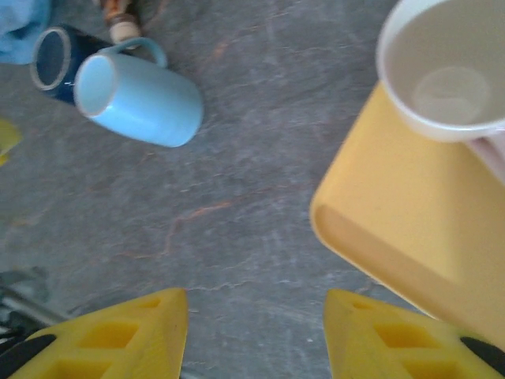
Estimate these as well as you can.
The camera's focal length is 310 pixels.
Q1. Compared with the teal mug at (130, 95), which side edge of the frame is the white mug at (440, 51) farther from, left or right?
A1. Left

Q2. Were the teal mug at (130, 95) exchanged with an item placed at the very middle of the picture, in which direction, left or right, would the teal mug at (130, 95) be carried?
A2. Right

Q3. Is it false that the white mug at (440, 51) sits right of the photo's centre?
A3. No

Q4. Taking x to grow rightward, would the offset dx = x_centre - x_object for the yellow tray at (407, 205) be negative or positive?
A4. Negative

